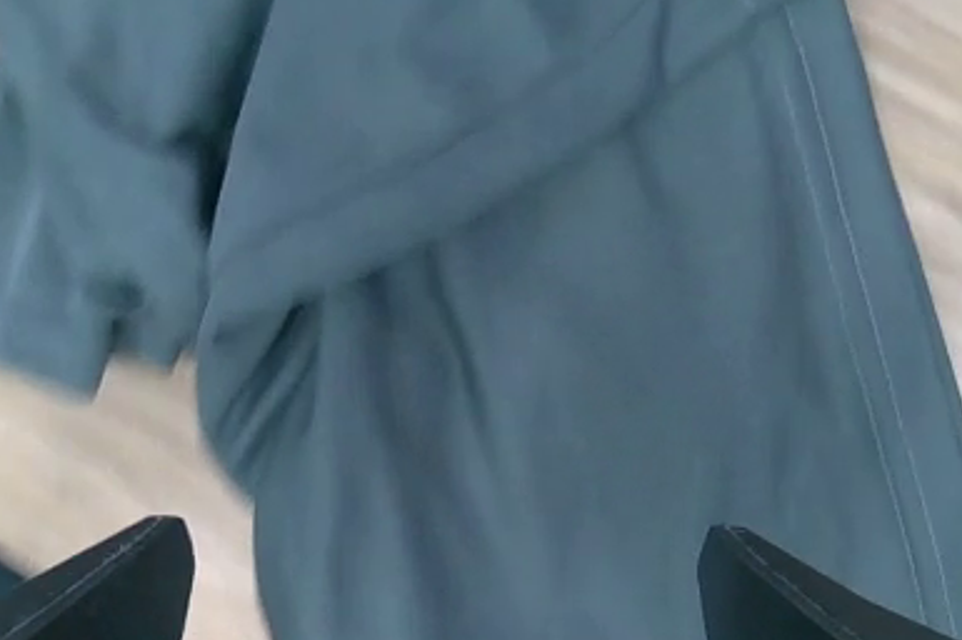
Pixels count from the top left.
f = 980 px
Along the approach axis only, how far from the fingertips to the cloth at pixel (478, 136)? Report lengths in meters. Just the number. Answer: 0.110
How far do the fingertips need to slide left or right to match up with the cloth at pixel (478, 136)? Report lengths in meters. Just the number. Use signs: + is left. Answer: -0.007
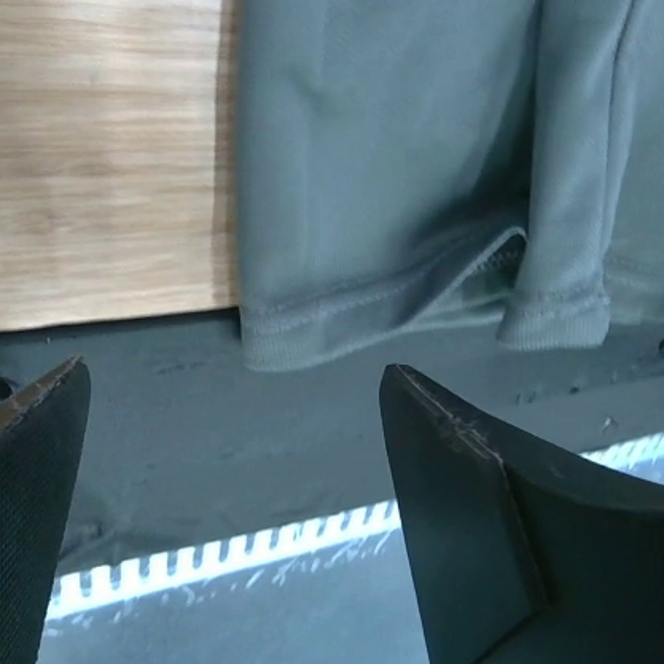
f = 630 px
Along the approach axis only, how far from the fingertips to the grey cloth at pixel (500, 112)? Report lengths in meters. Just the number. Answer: 0.081
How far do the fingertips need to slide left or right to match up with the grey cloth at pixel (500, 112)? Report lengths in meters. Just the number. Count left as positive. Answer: -0.078
